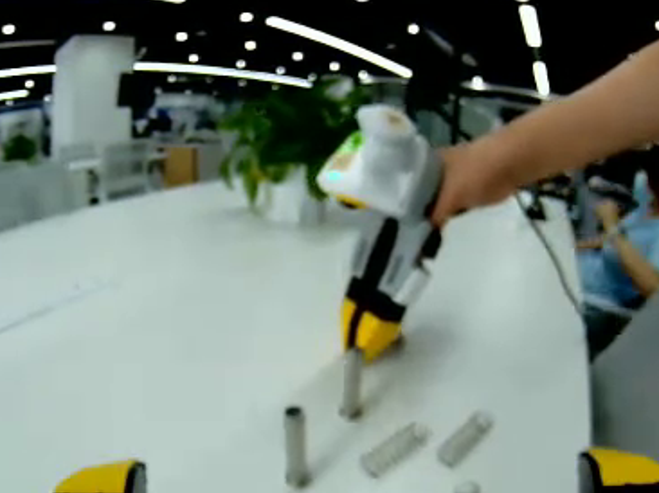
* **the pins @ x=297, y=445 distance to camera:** 0.190 m
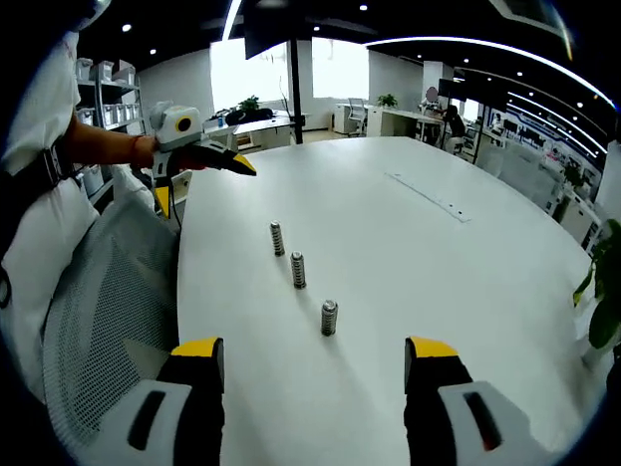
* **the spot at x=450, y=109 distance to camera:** 2.643 m
